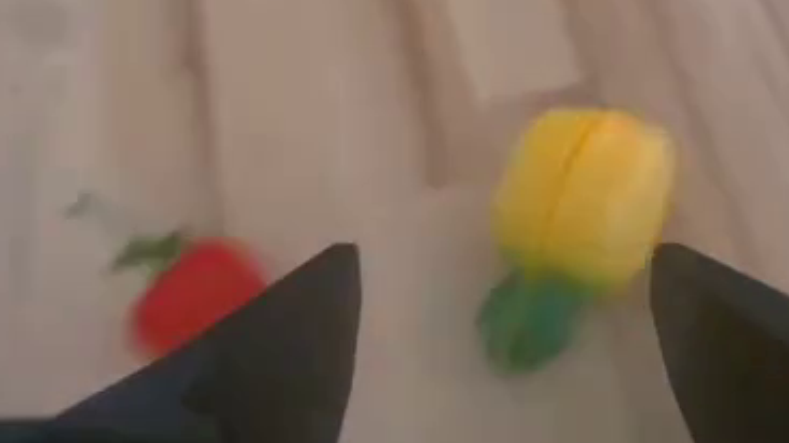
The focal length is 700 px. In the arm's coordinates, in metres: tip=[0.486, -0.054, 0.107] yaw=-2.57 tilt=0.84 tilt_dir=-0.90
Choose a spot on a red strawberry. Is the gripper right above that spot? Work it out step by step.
Red strawberry: pixel (205, 269)
Spot straight below the gripper: (522, 371)
Gap right in the picture ≈ -0.089 m
Gap up in the picture ≈ 0.025 m
Picture right, in the arm's axes = (cos(yaw), sin(yaw)) = (cos(-2.57), sin(-2.57)) = (-0.841, -0.541)
Picture up, in the arm's axes = (-sin(yaw), cos(yaw)) = (0.541, -0.841)
Move = gap right × picture right + gap up × picture up = -0.089 × (-0.841, -0.541) + 0.025 × (0.541, -0.841) = (0.088, 0.027) m
Target = tip + move = (0.486, -0.054) + (0.088, 0.027) = (0.574, -0.027) m
Length of the move = √(0.088² + 0.027²) = 0.092 m
Lined up (within 0.02 m)? 0.092 ≥ 0.02, so no
